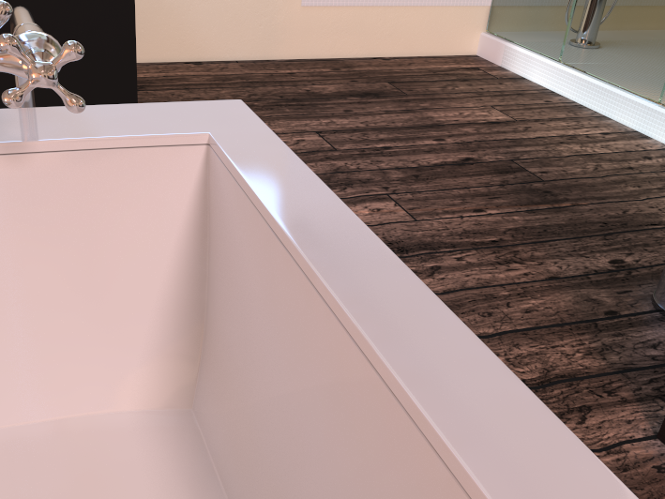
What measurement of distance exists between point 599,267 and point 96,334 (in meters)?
1.63

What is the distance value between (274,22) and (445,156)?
4.76 ft

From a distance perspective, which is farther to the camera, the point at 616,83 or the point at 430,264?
the point at 616,83

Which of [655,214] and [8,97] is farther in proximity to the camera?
[655,214]

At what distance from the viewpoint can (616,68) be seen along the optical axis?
3.66 metres

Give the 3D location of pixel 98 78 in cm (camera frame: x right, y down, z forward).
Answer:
(-79, -58, 278)

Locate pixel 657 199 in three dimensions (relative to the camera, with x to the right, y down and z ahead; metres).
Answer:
(1.09, -0.17, 2.85)

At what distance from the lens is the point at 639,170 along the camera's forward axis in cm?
310

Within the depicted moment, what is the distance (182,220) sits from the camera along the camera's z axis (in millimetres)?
1109

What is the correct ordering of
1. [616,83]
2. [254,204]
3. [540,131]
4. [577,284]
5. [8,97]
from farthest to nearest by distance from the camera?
[616,83] → [540,131] → [577,284] → [254,204] → [8,97]

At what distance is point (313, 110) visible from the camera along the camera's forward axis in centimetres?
346

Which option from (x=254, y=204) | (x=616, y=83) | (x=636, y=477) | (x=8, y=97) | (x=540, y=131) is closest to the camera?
(x=8, y=97)

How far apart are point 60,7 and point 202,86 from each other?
1059 millimetres

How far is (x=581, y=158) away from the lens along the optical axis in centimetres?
316

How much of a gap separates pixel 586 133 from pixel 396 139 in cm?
84

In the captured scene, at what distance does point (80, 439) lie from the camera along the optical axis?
1.08 m

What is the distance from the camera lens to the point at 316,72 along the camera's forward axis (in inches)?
158

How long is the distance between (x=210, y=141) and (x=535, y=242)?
5.15 ft

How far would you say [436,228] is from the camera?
2.49m

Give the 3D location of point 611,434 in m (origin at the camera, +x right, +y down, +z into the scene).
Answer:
(0.55, 0.37, 1.68)

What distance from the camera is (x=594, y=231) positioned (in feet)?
8.42

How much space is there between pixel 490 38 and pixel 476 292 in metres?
2.67
